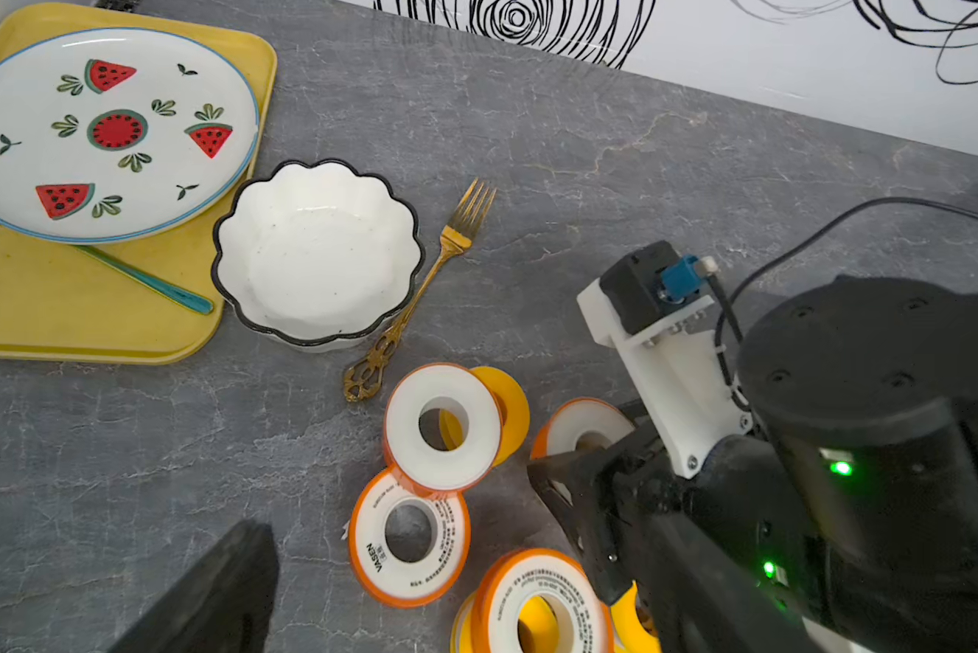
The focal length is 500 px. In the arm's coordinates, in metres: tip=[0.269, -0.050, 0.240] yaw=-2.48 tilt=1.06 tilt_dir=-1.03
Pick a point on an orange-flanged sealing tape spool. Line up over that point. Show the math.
Orange-flanged sealing tape spool: pixel (402, 583)
Going straight down, the gripper lands at: (374, 578)
Offset right in the image: about 0.015 m
Offset up in the image: about -0.002 m
Image right, in the arm's axes = (cos(yaw), sin(yaw)) = (cos(-2.48), sin(-2.48)) = (-0.789, -0.614)
Image up, in the arm's axes = (-sin(yaw), cos(yaw)) = (0.614, -0.789)
Move = offset right * image right + offset up * image up = 0.015 * (-0.789, -0.614) + (-0.002) * (0.614, -0.789) = (-0.013, -0.008) m
Target = tip + move = (0.269, -0.050) + (-0.013, -0.008) = (0.256, -0.058) m
Distance to move = sqrt((-0.013)^2 + (-0.008)^2) = 0.015 m
Already lined up (within 0.02 m)? 0.015 < 0.02, so yes
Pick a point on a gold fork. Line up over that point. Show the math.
Gold fork: pixel (362, 377)
Going straight down, the gripper lands at: (374, 578)
Offset right in the image: about -0.018 m
Offset up in the image: about 0.113 m
Image right, in the arm's axes = (cos(yaw), sin(yaw)) = (cos(-2.48), sin(-2.48)) = (-0.789, -0.614)
Image up, in the arm's axes = (-sin(yaw), cos(yaw)) = (0.614, -0.789)
Move = offset right * image right + offset up * image up = -0.018 * (-0.789, -0.614) + 0.113 * (0.614, -0.789) = (0.084, -0.078) m
Target = tip + move = (0.269, -0.050) + (0.084, -0.078) = (0.353, -0.128) m
Distance to move = sqrt(0.084^2 + (-0.078)^2) = 0.115 m
Already lined up (within 0.02 m)? 0.115 >= 0.02, so no
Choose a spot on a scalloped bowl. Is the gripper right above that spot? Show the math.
Scalloped bowl: pixel (318, 260)
Going straight down, the gripper lands at: (374, 578)
Offset right in the image: about -0.059 m
Offset up in the image: about 0.191 m
Image right, in the arm's axes = (cos(yaw), sin(yaw)) = (cos(-2.48), sin(-2.48)) = (-0.789, -0.614)
Image up, in the arm's axes = (-sin(yaw), cos(yaw)) = (0.614, -0.789)
Move = offset right * image right + offset up * image up = -0.059 * (-0.789, -0.614) + 0.191 * (0.614, -0.789) = (0.164, -0.114) m
Target = tip + move = (0.269, -0.050) + (0.164, -0.114) = (0.433, -0.164) m
Distance to move = sqrt(0.164^2 + (-0.114)^2) = 0.200 m
Lined up (within 0.02 m)? 0.200 >= 0.02, so no
